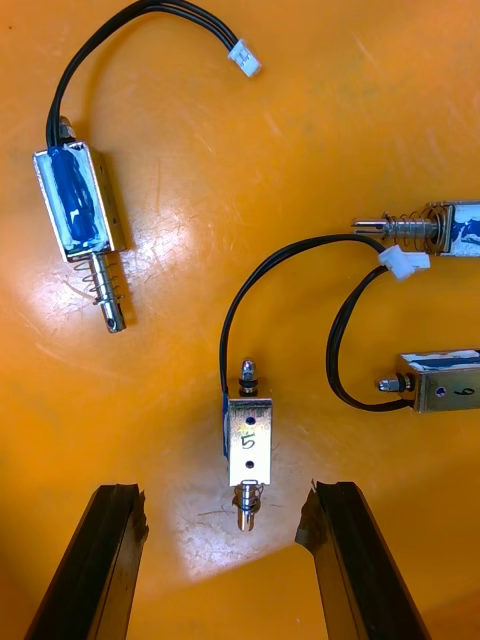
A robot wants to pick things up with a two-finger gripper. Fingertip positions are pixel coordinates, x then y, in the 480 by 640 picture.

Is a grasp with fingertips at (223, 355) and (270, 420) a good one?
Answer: No

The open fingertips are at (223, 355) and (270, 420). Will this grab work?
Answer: No

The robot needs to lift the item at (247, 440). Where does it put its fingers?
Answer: [[196, 447], [300, 446]]

